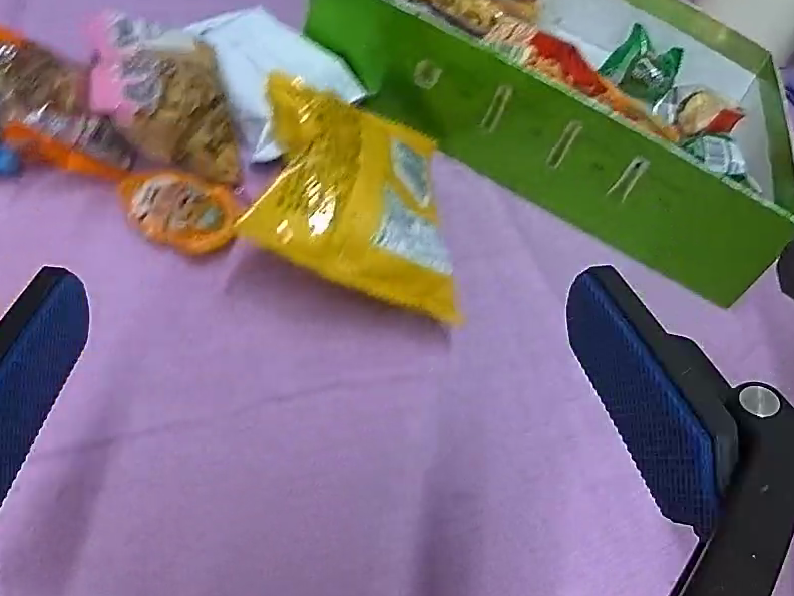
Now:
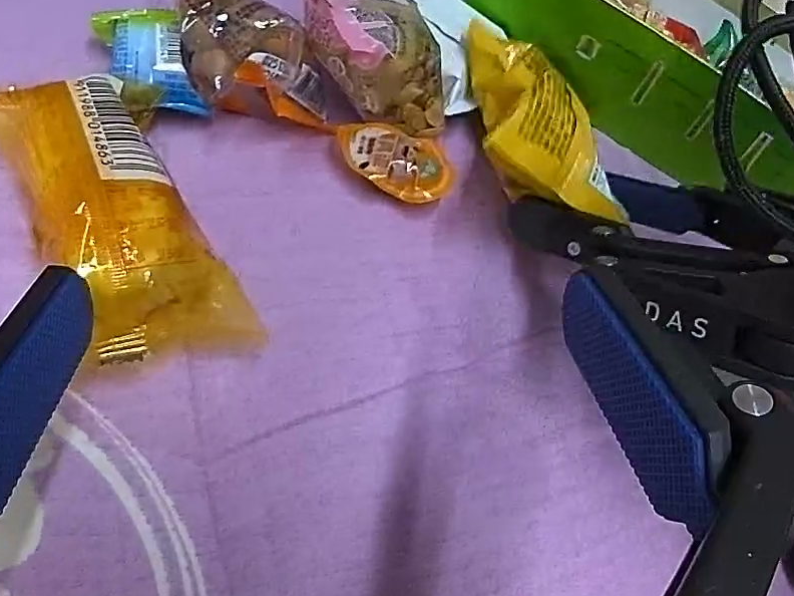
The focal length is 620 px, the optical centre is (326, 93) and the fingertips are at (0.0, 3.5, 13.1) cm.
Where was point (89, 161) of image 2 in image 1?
out of view
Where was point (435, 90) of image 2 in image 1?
[226, 137]
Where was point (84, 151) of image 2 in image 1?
out of view
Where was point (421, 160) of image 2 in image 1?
[199, 210]
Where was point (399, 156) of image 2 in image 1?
[176, 207]
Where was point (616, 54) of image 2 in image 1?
[460, 80]
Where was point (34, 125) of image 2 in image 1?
out of view
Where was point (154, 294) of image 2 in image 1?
out of view
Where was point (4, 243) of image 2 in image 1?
out of view
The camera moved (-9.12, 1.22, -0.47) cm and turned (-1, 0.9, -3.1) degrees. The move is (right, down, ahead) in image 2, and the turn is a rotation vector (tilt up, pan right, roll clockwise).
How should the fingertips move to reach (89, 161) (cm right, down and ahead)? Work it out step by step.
In image 1: out of view, so can't triangulate
Depth ≈ 16.1 cm
Right of the camera ≈ -6.5 cm
Down from the camera ≈ 1.9 cm
Offset = (right, down, depth) - fingertips = (-6.5, 1.9, 16.1) - (0.0, 3.5, 13.1) = (-6.5, -1.6, 3.0) cm
Would the fingertips close on that exact spot? no
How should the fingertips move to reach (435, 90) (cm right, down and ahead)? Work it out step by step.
In image 1: (226, 137)
Lens distortion: small
Without the rotation = (226, 137) rotated by (1, -0.9, 3.1) degrees = (214, 121)
Shift in x = 214 - 435 = -221 px
Pixels from centre = 214 - 326 = -112 px
Depth = (focal length · move right - pixels from centre · move ahead) / shift = (620 · (-9.12) - (-112) · (-0.47)) / (-221) = (-5654.4 - 52.64) / (-221) = -5707.04 / (-221) = 25.8 cm
Right of the camera = (x - centre x) · depth / focal length = (435 - 326) · 25.8 / 620 = 4.5 cm
Down from the camera = (y - centre y) · depth / focal length = (90 - 93) · 25.8 / 620 = -0.1 cm
Offset = (right, down, depth) - fingertips = (4.5, -0.1, 25.8) - (0.0, 3.5, 13.1) = (4.5, -3.6, 12.7) cm
Would the fingertips close on that exact spot? no
